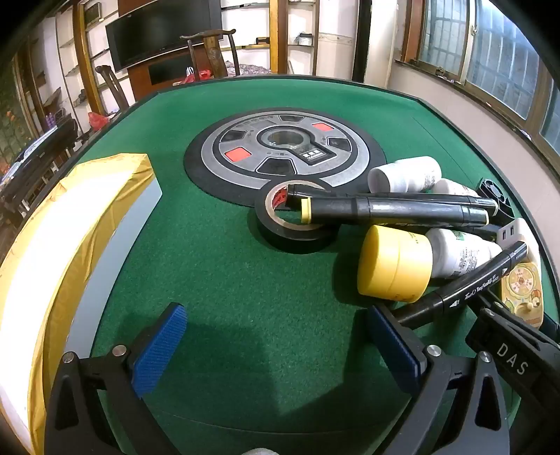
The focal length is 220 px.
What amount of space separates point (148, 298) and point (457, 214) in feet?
0.66

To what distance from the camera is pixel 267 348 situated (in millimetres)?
102

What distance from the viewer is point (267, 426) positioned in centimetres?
7.6

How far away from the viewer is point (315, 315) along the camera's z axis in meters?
0.11

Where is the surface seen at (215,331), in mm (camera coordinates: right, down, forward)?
(-34, 49, 107)

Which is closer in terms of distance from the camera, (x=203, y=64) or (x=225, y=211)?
(x=225, y=211)

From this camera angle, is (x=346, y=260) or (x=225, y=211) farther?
(x=225, y=211)

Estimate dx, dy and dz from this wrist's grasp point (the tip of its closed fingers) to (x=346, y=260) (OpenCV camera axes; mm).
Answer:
(45, -22, 3)

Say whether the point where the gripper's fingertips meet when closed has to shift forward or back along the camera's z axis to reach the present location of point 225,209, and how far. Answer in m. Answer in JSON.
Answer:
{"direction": "forward", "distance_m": 0.030}

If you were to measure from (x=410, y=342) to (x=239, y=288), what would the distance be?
95 millimetres

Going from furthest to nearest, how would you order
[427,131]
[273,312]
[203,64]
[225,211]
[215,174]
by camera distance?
1. [203,64]
2. [427,131]
3. [215,174]
4. [225,211]
5. [273,312]

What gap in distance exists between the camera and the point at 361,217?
4.24 inches

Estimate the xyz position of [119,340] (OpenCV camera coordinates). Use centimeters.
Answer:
(-9.8, 6.2, 9.7)

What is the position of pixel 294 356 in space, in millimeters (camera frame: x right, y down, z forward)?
(9, 59, 99)

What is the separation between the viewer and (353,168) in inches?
7.59

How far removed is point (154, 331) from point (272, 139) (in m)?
0.22

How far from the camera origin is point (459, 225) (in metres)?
0.10

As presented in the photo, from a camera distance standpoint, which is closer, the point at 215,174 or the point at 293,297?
the point at 293,297

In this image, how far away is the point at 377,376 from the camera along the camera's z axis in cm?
8.9

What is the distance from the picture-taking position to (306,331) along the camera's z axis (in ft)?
0.35

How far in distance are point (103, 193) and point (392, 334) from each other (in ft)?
0.62

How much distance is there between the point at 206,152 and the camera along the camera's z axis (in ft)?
0.69

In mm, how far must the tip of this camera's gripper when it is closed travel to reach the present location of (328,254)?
43

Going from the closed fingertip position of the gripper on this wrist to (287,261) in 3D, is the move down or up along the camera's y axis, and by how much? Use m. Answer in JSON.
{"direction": "up", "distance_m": 0.022}

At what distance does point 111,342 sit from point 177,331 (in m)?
0.06

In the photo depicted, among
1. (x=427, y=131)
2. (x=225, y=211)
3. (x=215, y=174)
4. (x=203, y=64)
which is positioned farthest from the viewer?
(x=203, y=64)

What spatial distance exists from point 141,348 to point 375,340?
4.27 inches
